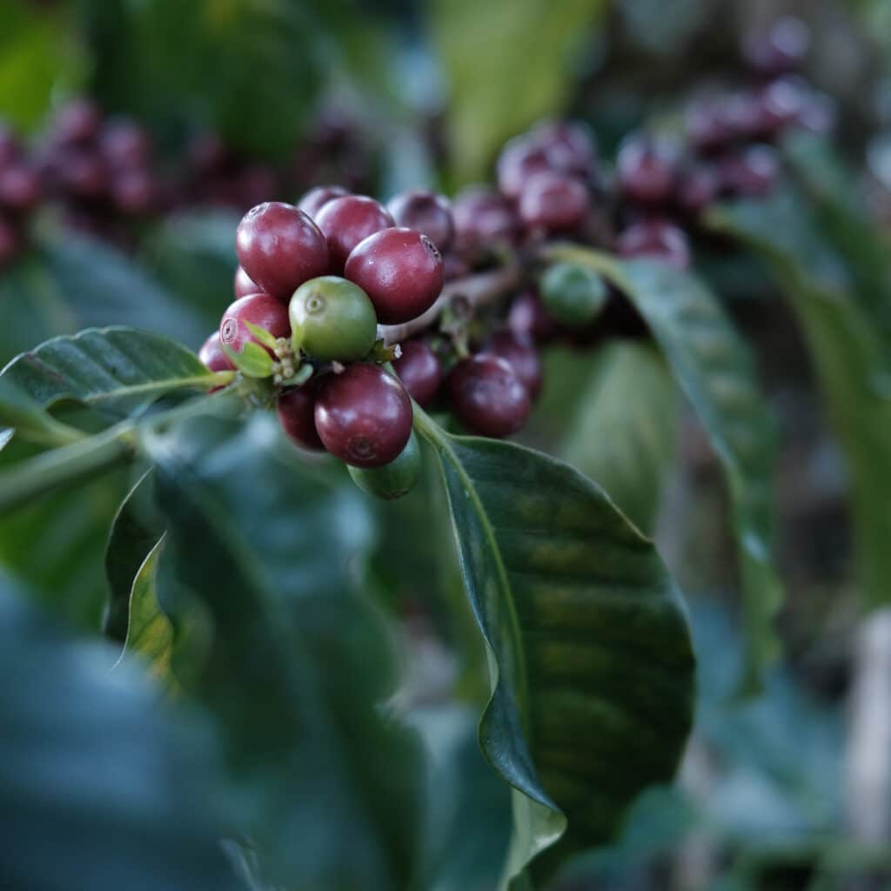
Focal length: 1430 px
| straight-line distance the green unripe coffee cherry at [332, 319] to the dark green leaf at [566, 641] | 7cm |
